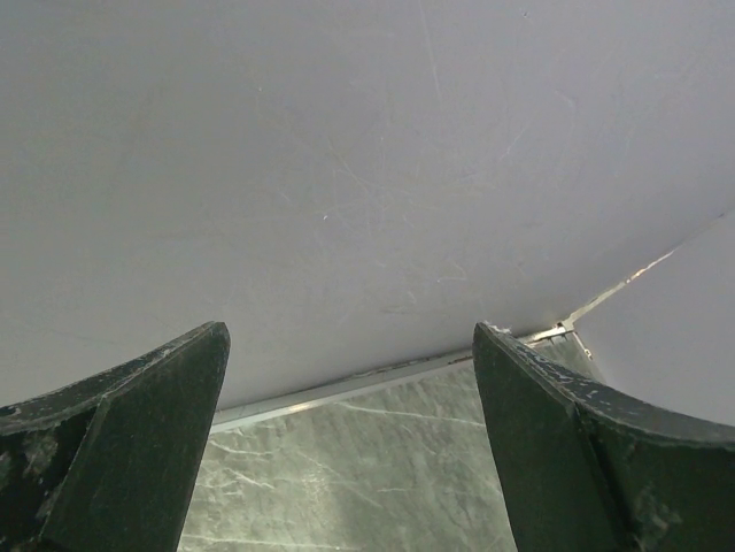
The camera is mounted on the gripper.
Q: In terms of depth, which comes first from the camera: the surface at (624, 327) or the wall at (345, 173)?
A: the wall at (345, 173)
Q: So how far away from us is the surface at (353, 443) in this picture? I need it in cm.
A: 44.1 cm
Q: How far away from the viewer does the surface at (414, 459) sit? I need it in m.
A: 0.453 m
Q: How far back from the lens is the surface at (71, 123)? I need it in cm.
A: 13.9 cm
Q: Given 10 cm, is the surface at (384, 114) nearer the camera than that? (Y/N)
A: N
